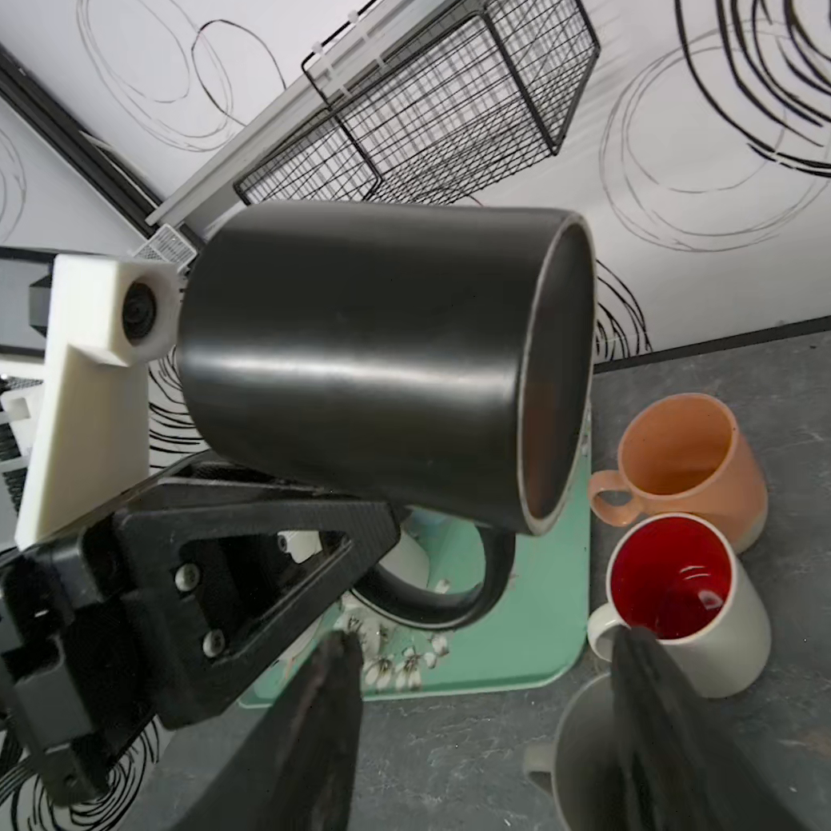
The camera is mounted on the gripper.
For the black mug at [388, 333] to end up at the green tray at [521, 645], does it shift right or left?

right

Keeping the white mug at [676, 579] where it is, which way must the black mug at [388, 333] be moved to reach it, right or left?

right

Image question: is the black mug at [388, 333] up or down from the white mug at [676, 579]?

up

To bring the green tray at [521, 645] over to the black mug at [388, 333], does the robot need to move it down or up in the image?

up

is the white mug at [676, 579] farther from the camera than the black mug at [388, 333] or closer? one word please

farther

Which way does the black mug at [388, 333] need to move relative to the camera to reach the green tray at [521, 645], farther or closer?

farther

